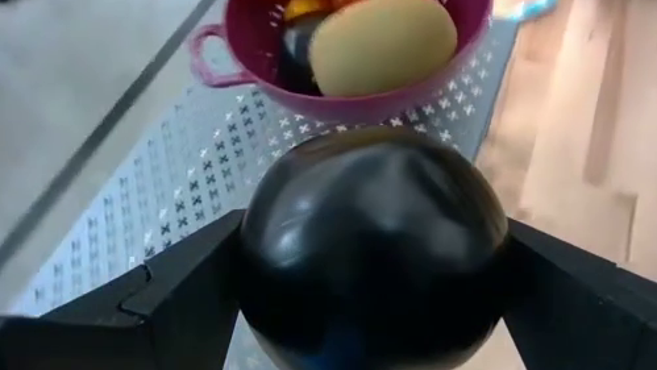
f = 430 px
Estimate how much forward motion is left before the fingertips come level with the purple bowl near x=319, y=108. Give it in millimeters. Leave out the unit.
106

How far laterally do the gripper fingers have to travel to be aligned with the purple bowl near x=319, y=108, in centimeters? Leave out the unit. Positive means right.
-1.5

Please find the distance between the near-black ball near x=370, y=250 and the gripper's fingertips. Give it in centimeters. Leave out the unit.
3.6

